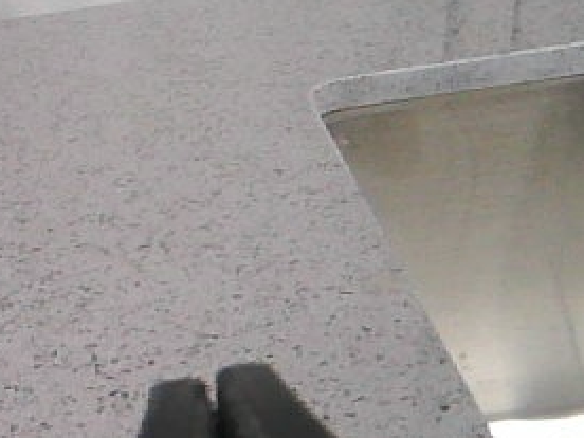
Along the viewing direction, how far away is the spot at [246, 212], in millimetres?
It's about 374 millimetres away.
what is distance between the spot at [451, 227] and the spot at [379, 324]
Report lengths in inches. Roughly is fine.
8 inches
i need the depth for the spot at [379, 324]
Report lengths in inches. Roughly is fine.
12 inches.
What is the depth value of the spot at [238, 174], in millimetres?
403 millimetres, roughly.
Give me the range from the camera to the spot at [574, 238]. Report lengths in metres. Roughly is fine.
About 0.53 metres from the camera.
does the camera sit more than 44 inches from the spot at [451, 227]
No
